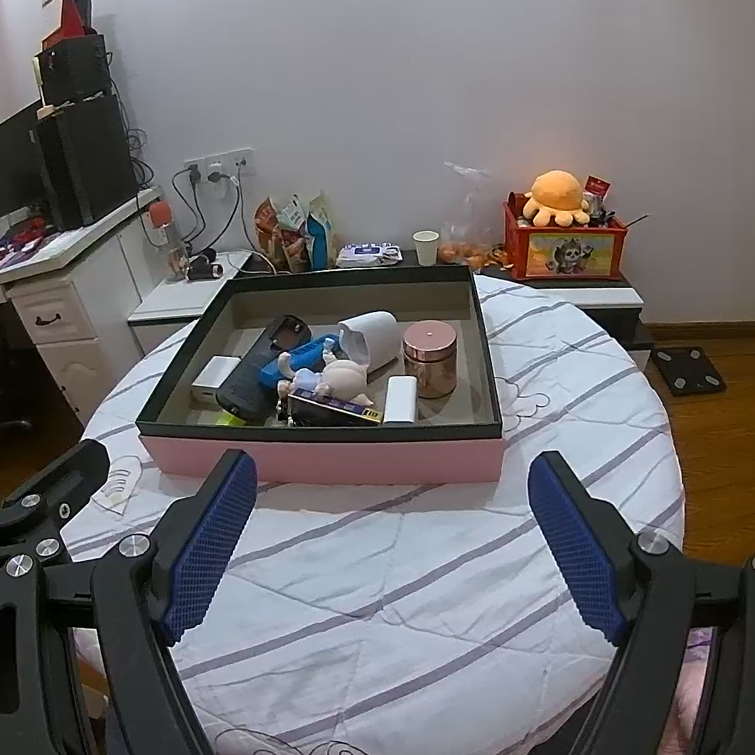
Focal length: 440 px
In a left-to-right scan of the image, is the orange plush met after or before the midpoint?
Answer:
After
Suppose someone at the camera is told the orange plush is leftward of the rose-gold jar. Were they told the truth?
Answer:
No
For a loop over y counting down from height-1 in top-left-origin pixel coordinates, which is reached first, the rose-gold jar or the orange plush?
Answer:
The rose-gold jar
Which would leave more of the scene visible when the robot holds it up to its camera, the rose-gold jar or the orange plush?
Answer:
The rose-gold jar
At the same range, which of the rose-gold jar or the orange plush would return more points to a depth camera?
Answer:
The orange plush
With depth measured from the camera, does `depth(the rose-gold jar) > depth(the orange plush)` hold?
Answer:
No
